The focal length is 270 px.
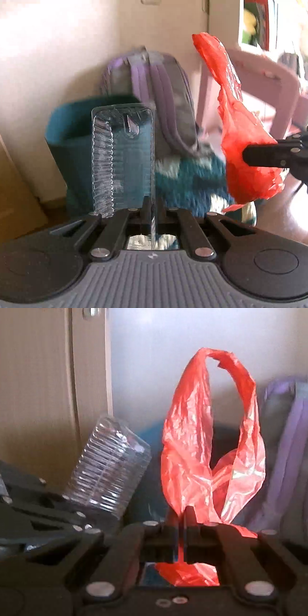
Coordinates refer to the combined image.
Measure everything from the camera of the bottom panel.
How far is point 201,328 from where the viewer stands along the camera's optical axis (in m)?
0.676

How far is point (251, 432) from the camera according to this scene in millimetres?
146

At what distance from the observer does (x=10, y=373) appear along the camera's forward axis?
0.887 meters

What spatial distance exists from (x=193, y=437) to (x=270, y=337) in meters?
0.616

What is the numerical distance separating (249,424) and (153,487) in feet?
0.864

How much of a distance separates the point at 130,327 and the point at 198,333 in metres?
0.225

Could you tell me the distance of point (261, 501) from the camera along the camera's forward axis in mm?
572

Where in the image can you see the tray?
(110, 470)

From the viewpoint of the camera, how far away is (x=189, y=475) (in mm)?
133

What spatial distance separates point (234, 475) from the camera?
0.466 feet

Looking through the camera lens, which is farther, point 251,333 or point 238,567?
point 251,333

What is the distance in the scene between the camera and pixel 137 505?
437 millimetres

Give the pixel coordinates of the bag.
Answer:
(208, 452)

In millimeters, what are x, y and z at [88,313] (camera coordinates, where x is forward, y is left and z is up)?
(696, 201, 431)

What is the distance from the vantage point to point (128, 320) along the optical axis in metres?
0.765

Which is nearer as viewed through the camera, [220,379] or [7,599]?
[7,599]

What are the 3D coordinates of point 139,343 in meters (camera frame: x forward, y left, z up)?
(0.782, 0.048, 0.362)

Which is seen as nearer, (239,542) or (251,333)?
(239,542)

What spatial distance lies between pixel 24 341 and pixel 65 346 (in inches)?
7.53
